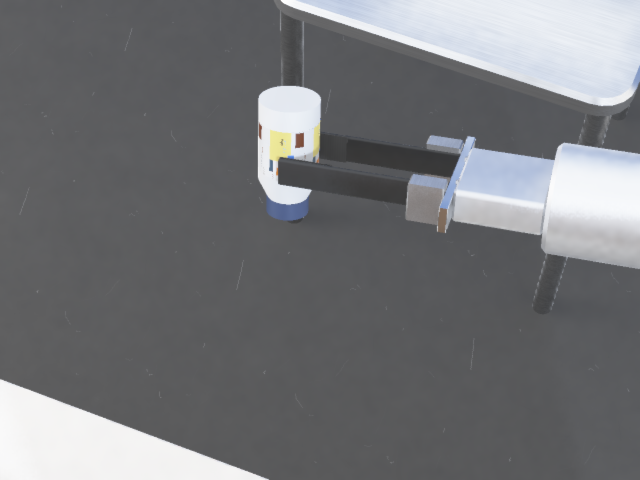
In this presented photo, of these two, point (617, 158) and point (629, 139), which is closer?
point (617, 158)

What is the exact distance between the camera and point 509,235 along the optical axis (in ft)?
6.103

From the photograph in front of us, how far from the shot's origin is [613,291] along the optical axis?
71.20 inches

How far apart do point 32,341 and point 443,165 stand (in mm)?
1006

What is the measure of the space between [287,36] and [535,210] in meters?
0.771

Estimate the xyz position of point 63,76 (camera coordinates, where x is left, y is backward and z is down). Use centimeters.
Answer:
(40.4, -202.1, -25.8)

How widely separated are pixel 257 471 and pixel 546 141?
27.19 inches

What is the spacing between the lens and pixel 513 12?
4.846 feet

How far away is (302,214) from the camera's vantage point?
90.8 cm

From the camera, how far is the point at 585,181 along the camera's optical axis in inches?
32.17

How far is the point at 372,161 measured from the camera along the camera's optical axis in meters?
0.905

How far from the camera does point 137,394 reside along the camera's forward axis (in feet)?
5.614

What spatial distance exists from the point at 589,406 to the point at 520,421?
97mm

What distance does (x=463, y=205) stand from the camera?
83.9cm

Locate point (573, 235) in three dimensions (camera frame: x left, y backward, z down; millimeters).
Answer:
(-163, -824, -3)

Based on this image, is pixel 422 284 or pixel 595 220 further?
pixel 422 284

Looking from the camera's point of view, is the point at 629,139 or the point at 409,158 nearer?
the point at 409,158

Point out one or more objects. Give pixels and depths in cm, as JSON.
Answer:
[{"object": "bottle", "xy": [287, 139], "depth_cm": 86.5}]
